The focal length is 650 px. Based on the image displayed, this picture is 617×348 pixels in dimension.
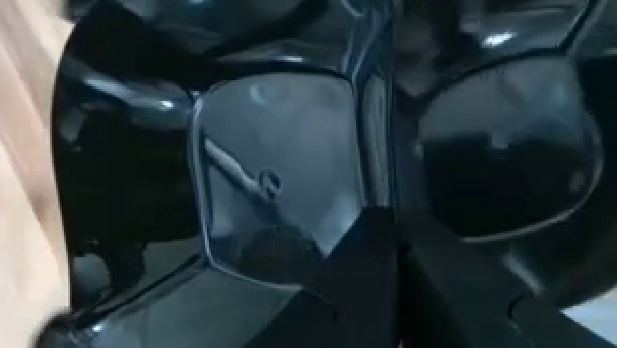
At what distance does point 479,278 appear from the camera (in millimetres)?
77

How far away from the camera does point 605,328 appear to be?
0.517 feet

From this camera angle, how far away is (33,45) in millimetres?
521

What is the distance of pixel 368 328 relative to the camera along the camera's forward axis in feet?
0.219

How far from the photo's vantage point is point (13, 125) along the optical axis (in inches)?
20.56

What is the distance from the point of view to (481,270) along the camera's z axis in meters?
0.079

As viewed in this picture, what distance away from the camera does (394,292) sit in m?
0.080

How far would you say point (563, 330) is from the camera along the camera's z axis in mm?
65
